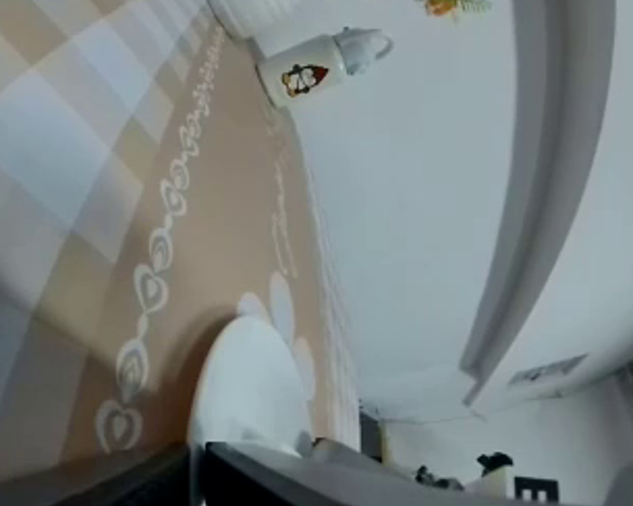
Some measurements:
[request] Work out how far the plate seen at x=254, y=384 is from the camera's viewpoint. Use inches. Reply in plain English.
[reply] The plate seen at x=254, y=384 appears at a camera distance of 6.0 inches.
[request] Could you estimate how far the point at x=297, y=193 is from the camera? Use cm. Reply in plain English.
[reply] The camera sees the point at x=297, y=193 at a depth of 48.7 centimeters.
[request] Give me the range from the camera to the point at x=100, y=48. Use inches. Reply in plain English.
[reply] From the viewpoint of this photo, the point at x=100, y=48 is 4.1 inches away.
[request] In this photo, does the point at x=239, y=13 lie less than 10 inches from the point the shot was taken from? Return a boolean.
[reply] false
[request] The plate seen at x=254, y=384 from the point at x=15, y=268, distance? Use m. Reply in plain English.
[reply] Going straight from the plate seen at x=254, y=384 to the point at x=15, y=268 covers 0.128 meters.
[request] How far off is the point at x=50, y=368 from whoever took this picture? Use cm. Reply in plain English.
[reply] Relative to the camera, the point at x=50, y=368 sits at a depth of 5.4 centimeters.
